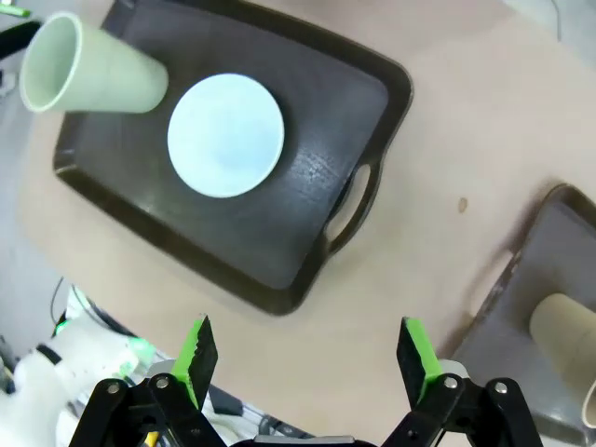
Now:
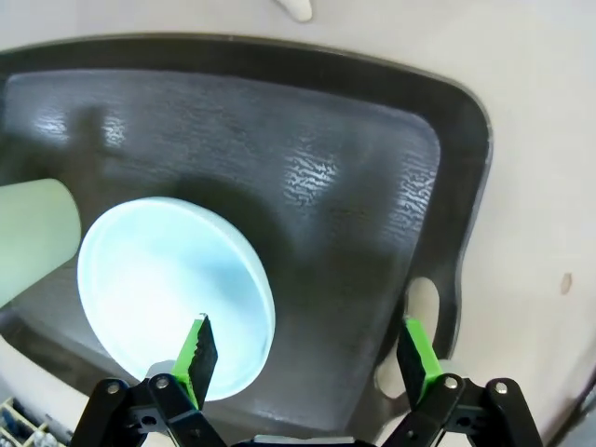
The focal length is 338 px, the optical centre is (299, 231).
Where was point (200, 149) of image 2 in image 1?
[261, 71]
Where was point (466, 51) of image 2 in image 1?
[414, 55]
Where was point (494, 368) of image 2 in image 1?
[406, 253]
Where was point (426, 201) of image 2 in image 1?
[374, 125]
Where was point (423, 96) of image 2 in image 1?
[381, 69]
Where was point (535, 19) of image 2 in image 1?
[463, 45]
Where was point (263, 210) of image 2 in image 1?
[285, 110]
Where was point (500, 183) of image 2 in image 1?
[420, 127]
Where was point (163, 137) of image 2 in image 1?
[241, 61]
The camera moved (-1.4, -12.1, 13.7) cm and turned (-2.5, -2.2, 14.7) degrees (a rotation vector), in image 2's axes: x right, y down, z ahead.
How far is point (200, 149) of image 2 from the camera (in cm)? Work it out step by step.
In image 1: (261, 71)
Lens distortion: too large to triangulate
Depth ≈ 18.6 cm
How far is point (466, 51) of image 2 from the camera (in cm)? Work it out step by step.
In image 1: (414, 55)
Lens distortion: too large to triangulate
Depth ≈ 15.2 cm
